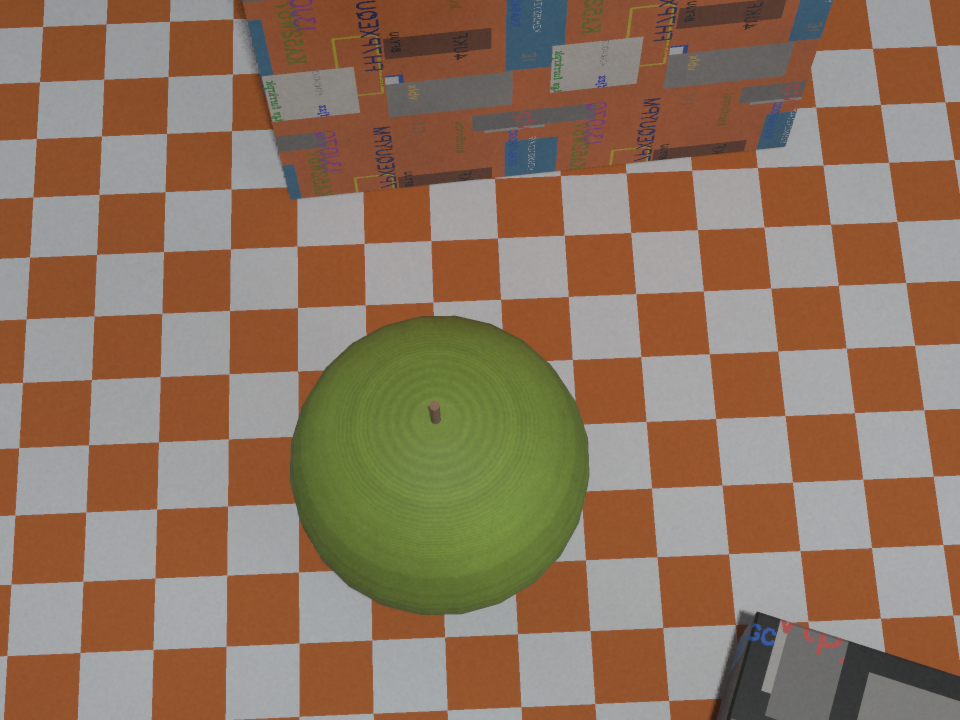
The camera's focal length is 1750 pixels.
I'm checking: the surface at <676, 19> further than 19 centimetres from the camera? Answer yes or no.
yes
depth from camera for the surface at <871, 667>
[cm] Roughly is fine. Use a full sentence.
As far as I can tell, the surface at <871, 667> is 44 centimetres from the camera.
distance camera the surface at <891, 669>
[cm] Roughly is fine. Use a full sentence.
The distance between the lens and the surface at <891, 669> is 44 centimetres.
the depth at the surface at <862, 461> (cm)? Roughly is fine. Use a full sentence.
The surface at <862, 461> has a depth from the camera of 50 centimetres.
